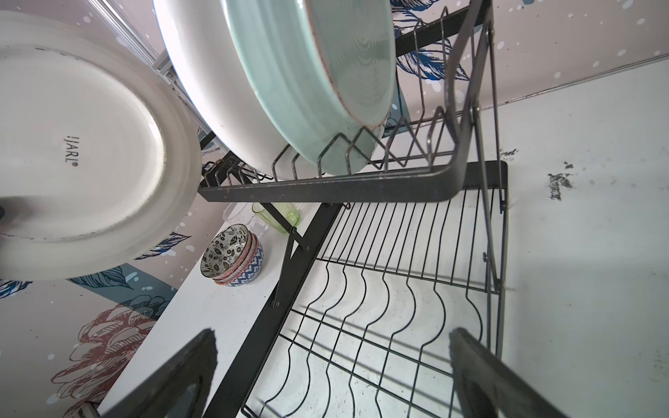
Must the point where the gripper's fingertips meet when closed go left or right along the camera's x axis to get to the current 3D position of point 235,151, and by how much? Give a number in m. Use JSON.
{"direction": "left", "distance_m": 0.066}

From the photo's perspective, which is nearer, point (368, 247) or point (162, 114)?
point (162, 114)

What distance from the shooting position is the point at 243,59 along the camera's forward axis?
0.124 m

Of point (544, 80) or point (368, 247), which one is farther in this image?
point (544, 80)

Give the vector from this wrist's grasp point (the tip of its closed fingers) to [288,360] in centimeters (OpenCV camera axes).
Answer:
(-6.4, 16.1, 24.9)

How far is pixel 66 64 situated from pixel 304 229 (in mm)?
416

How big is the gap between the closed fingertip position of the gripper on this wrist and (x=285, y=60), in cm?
13.0

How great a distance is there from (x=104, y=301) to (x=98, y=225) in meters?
0.593

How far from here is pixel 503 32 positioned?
1.411 feet

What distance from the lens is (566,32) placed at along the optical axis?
0.401 meters

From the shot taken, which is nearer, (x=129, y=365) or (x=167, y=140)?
(x=167, y=140)

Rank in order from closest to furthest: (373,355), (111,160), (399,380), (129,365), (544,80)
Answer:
(111,160) → (399,380) → (373,355) → (544,80) → (129,365)

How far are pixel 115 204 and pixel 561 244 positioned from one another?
45.5 centimetres

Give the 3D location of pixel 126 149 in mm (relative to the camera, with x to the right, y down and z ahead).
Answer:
(-175, -45, 199)

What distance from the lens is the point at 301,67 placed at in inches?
5.12

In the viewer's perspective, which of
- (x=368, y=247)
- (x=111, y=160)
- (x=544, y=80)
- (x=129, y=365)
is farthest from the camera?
(x=129, y=365)

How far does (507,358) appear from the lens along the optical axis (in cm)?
23.0

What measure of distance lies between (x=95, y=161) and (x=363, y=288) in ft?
1.058

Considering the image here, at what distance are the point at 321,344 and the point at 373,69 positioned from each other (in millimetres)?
324

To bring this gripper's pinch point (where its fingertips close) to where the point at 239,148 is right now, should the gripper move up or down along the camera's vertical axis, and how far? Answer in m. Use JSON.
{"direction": "up", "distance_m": 0.087}

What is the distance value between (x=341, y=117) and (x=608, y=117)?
0.444 meters

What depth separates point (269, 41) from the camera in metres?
0.121

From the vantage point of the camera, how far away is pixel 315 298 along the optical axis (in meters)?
0.386

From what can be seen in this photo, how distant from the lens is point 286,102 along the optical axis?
0.134 meters

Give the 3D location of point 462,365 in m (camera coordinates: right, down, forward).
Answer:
(0.045, 0.052, 0.082)

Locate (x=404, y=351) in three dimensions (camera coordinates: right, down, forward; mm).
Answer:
(84, 162, 277)

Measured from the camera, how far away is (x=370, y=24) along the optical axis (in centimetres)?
20.2
